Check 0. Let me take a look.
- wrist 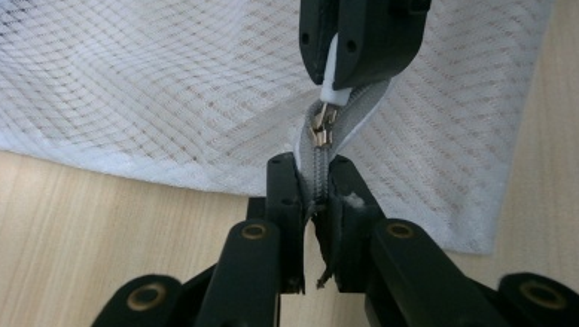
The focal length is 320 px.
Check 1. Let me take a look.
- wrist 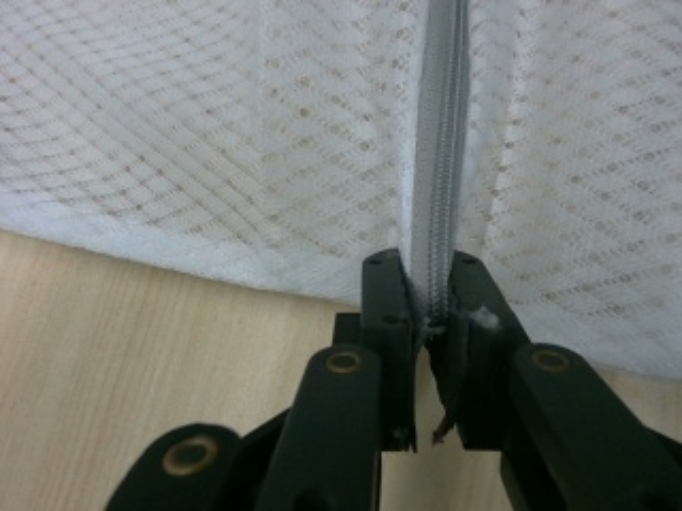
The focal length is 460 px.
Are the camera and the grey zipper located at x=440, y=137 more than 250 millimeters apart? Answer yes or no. No
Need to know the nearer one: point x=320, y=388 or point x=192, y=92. Point x=320, y=388
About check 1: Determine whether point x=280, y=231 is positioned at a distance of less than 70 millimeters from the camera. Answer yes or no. No
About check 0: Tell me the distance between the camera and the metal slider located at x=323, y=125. 84 millimeters
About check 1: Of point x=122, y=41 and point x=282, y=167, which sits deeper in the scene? Point x=122, y=41
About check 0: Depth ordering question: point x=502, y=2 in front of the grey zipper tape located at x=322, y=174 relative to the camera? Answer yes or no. No
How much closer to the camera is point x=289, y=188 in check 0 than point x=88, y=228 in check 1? 59 millimeters
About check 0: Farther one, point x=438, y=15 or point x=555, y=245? Point x=438, y=15
